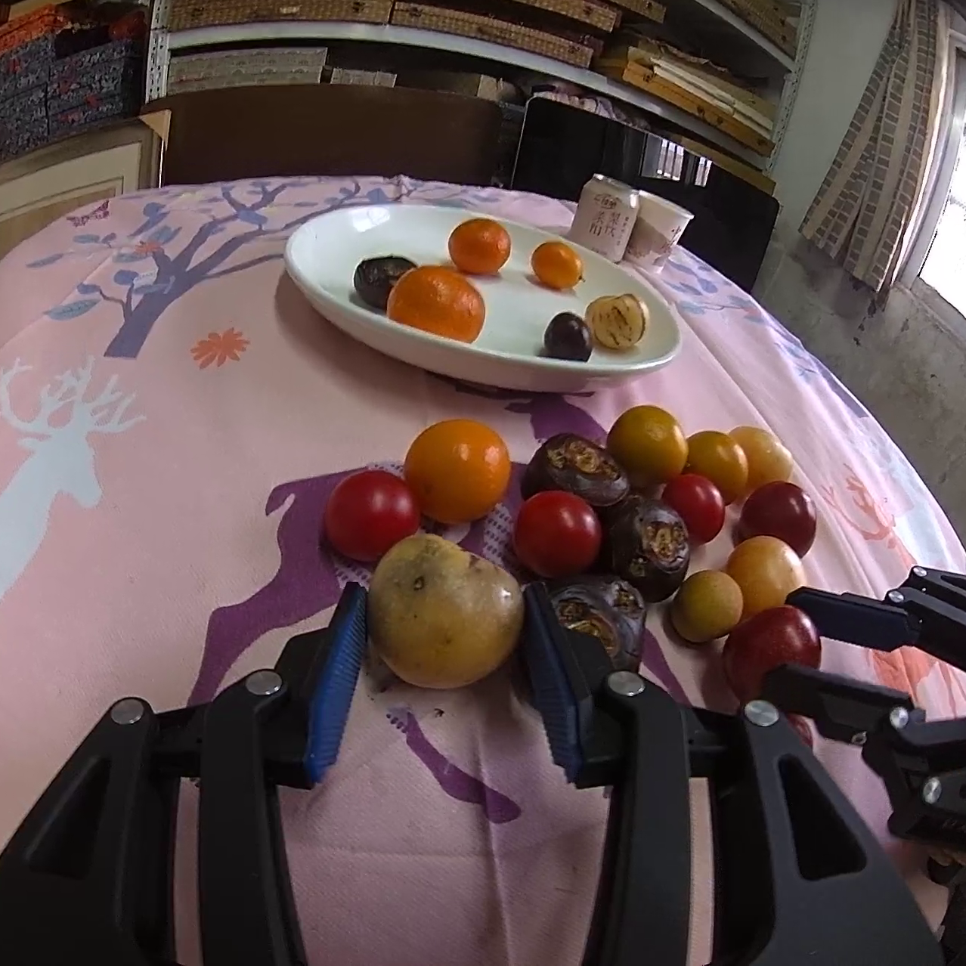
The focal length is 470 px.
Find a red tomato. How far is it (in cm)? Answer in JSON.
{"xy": [372, 510], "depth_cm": 14.1}
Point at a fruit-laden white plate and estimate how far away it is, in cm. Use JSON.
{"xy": [326, 247], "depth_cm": 27.3}
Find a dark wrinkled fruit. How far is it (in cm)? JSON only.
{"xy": [569, 462], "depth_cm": 17.3}
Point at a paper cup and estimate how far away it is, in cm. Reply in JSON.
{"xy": [661, 220], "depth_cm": 40.7}
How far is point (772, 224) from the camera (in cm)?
110.9
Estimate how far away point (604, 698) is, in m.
0.075
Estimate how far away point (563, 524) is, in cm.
14.8
